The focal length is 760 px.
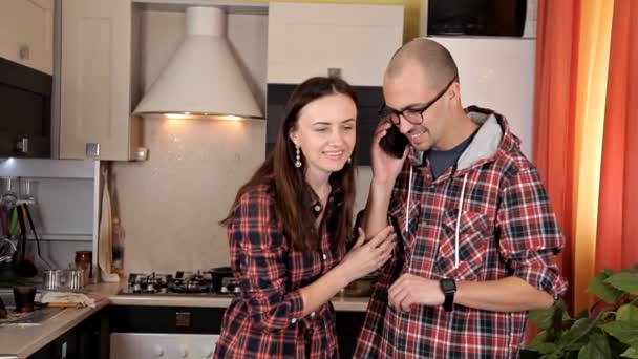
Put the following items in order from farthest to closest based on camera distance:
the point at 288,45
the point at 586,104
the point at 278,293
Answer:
the point at 288,45
the point at 586,104
the point at 278,293

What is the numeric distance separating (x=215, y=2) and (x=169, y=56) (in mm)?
447

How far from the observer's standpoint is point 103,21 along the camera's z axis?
11.9 ft

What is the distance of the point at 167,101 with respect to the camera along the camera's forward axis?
11.6ft

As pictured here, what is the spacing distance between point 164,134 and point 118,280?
0.78 meters

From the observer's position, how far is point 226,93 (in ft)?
11.8

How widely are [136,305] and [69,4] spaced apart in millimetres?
1445

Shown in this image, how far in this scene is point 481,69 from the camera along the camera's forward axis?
3.16 meters

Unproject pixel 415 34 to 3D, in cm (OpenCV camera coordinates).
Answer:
(49, -75, 393)

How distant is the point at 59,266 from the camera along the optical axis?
3945 millimetres

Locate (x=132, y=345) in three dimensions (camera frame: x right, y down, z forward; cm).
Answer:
(-83, 74, 339)

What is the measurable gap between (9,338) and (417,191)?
1.55m

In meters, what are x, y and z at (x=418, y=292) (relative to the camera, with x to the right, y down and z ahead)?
(0.21, 0.24, 1.59)

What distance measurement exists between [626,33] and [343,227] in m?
0.99

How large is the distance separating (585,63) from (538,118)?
43cm

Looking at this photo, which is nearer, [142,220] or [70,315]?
[70,315]

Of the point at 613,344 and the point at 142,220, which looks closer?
the point at 613,344

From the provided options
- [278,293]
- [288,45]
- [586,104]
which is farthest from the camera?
[288,45]

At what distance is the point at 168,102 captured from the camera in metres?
3.55

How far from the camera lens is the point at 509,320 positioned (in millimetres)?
1712

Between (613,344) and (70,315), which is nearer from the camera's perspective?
(613,344)

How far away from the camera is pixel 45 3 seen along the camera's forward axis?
3.46 meters

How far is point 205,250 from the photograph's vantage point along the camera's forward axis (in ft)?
13.2
